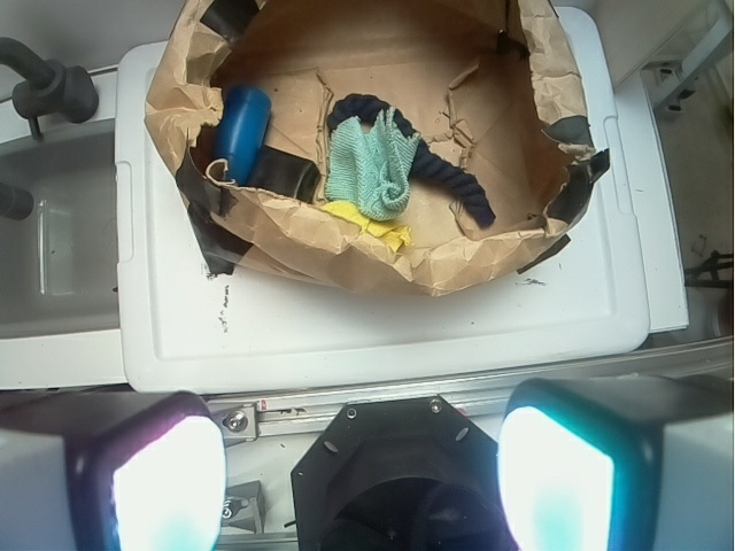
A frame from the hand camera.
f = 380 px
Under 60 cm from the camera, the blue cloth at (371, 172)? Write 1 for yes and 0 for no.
1
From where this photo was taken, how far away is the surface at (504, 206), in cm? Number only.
28.7
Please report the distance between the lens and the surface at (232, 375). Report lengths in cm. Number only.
28.5
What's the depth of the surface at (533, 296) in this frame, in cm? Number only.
28.8
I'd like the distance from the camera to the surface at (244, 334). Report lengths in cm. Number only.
28.7
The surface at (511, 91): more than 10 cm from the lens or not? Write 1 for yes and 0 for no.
1
